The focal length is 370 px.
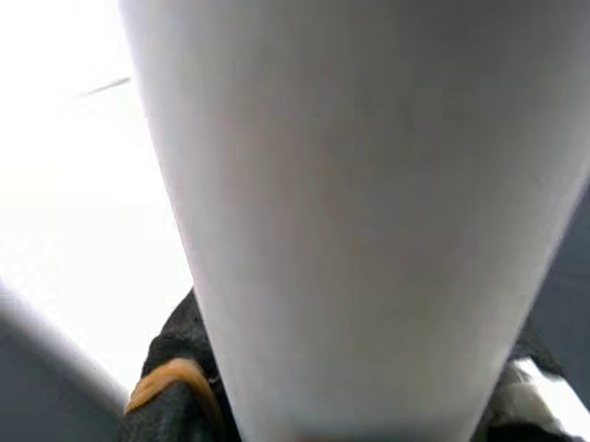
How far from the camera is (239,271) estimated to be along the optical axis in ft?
0.158

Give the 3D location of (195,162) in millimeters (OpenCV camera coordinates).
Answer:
(-11, -6, 43)

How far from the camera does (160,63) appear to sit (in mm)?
43

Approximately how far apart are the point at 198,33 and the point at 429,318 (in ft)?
0.143

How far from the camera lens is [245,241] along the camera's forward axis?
0.045m

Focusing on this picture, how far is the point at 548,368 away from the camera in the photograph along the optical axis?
62mm

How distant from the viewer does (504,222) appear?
44 millimetres

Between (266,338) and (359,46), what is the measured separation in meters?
0.040

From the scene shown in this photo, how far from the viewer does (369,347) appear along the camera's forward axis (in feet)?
0.172

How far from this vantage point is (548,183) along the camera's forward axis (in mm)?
43

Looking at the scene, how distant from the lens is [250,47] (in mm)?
39

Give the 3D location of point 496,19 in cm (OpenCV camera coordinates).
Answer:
(1.8, -1.7, 3.3)

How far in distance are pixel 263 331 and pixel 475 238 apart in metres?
0.031

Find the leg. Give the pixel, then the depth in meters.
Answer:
(369, 203), 0.040 meters
